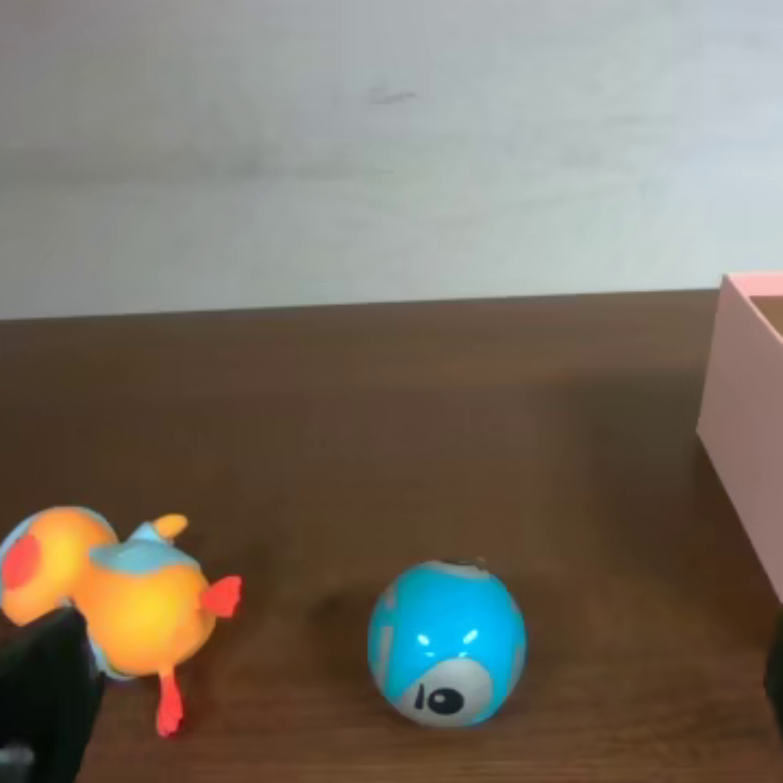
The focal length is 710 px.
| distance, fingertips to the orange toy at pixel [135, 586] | 22 centimetres |
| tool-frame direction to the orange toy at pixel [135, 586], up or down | down |
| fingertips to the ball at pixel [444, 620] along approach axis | 11 centimetres |
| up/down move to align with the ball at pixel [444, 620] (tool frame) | down 11 centimetres |
